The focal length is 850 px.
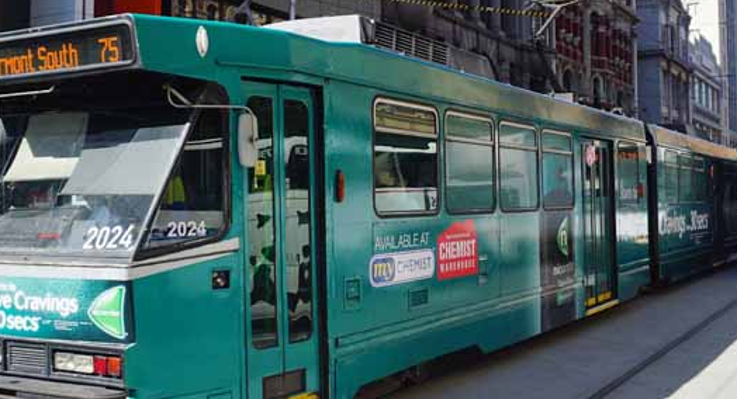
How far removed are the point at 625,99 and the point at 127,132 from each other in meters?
52.7

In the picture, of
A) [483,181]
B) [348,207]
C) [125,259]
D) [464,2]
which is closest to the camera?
[125,259]

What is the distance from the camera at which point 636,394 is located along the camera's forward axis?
759 cm

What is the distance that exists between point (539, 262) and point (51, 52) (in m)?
6.02

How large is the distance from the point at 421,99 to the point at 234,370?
10.2 ft

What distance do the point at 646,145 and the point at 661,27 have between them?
57068 millimetres

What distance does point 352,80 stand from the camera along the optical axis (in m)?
6.59

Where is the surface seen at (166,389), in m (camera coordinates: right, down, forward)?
(-1.20, 1.13, 5.07)

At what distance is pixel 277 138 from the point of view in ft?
19.4

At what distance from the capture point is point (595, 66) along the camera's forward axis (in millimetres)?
48619

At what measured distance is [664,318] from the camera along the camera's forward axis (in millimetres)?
12325

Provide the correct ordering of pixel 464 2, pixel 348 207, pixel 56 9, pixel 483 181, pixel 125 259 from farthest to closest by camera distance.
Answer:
pixel 464 2, pixel 56 9, pixel 483 181, pixel 348 207, pixel 125 259

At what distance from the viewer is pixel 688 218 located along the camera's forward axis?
16.8 m

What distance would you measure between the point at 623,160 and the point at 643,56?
183ft

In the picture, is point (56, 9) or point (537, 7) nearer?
point (56, 9)

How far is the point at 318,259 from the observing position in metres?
6.18

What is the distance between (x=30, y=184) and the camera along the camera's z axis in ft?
18.3

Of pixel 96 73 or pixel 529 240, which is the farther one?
pixel 529 240

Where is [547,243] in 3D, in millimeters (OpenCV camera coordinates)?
(2108, 521, 9950)

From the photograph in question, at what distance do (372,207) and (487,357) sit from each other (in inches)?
139

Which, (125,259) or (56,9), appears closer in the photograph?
(125,259)

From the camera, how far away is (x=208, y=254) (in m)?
5.35

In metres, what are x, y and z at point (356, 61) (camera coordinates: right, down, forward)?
(-0.09, -1.07, 6.65)
